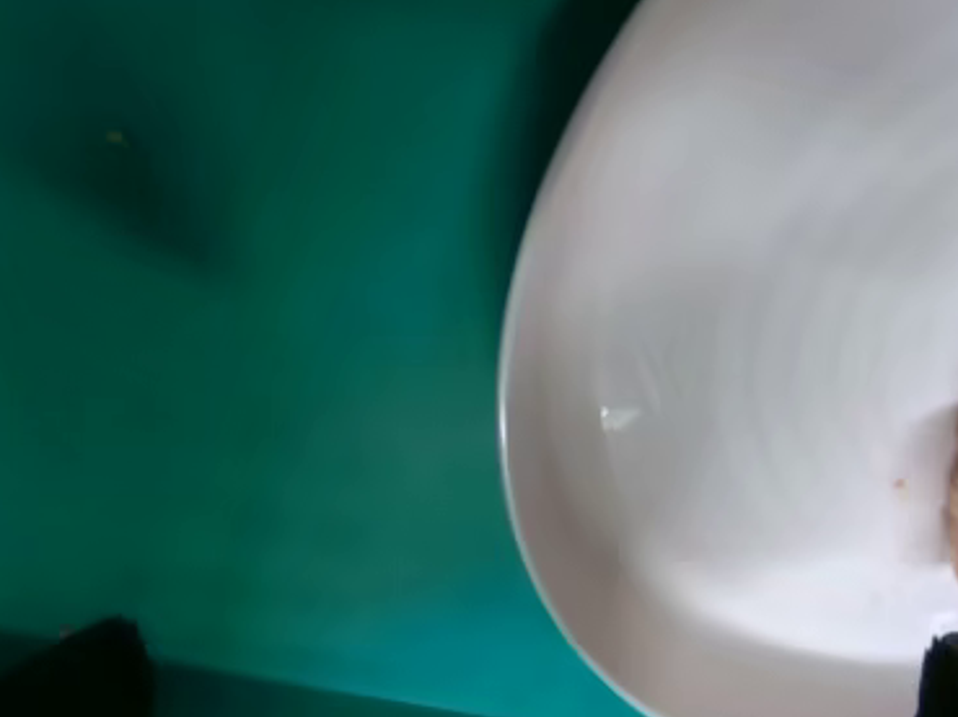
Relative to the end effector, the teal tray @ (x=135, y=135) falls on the left.
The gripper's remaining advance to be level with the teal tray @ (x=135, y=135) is 0.046m.
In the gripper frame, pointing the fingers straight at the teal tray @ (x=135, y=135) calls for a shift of 0.054m left and 0.050m up.
